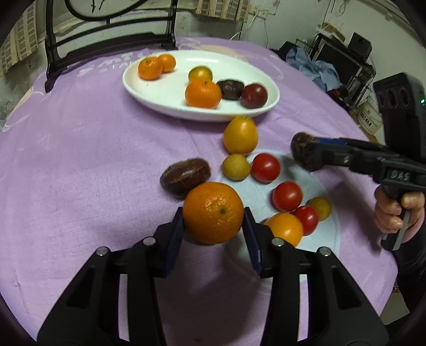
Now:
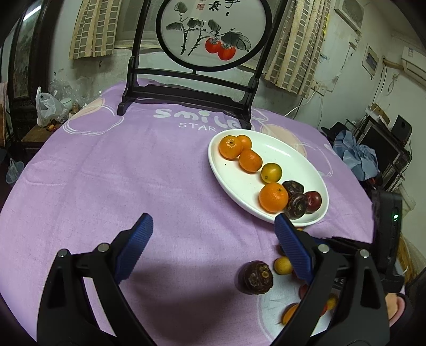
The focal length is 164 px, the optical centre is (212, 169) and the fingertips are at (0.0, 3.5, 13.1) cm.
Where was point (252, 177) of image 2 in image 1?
[179, 86]
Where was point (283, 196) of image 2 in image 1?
[212, 88]
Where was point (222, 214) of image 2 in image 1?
[146, 128]
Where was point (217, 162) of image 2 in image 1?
[136, 84]
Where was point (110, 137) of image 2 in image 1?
[37, 111]
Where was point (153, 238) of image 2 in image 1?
[73, 177]
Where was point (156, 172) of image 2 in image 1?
[77, 115]
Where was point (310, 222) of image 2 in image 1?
[254, 110]
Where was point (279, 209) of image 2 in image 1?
[213, 104]
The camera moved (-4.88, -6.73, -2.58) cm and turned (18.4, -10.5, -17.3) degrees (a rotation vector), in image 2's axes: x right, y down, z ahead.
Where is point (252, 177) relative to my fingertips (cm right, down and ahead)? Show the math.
In image 1: (179, 86)
Lens distortion: too large to triangulate
Depth ≈ 28.8 cm
Right of the camera ≈ 7.1 cm
Down from the camera ≈ 1.6 cm
Offset = (right, down, depth) − fingertips = (7.1, 1.6, 28.8) − (0.0, 3.5, 13.1) = (7.1, -1.9, 15.7) cm
Between the fingers? no
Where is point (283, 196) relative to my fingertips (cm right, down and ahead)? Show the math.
In image 1: (212, 88)
Lens distortion: too large to triangulate
Depth ≈ 21.7 cm
Right of the camera ≈ 10.1 cm
Down from the camera ≈ 4.0 cm
Offset = (right, down, depth) − fingertips = (10.1, 4.0, 21.7) − (0.0, 3.5, 13.1) = (10.1, 0.5, 8.6) cm
Between the fingers? no
